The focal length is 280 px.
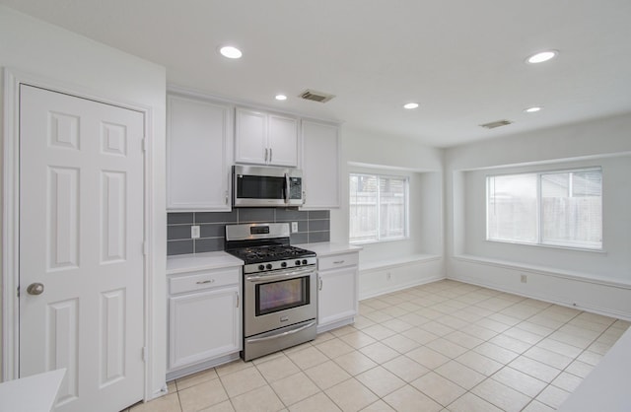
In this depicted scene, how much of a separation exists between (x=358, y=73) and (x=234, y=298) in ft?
7.27

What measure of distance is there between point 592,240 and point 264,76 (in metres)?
4.93

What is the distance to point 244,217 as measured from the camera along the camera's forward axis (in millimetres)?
3217

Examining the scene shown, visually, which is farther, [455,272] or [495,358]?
[455,272]

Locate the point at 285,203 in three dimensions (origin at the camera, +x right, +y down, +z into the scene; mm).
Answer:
(-335, -27, 3170)

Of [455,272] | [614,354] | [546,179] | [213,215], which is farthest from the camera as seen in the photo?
[455,272]

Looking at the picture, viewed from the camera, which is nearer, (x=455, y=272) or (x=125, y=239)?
(x=125, y=239)

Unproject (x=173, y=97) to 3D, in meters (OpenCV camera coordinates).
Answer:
(-1.29, -0.99, 2.57)

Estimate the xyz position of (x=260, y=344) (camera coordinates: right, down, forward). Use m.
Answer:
(-0.51, 1.29, 2.66)

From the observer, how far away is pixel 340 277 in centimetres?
327

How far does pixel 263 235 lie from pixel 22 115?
2.17m

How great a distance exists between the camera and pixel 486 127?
13.0 feet

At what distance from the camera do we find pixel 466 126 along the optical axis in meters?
3.93

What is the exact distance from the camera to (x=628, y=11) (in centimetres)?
157

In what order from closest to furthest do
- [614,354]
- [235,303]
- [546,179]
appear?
[614,354] < [235,303] < [546,179]

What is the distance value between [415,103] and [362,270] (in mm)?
2454

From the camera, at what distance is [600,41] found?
1866 mm

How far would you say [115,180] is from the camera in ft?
6.36

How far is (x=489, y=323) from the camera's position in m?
3.45

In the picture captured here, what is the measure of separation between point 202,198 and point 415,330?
9.01ft

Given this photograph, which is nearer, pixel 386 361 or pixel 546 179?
pixel 386 361

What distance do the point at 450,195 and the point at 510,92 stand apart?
2.88 metres

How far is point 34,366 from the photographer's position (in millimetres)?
1619
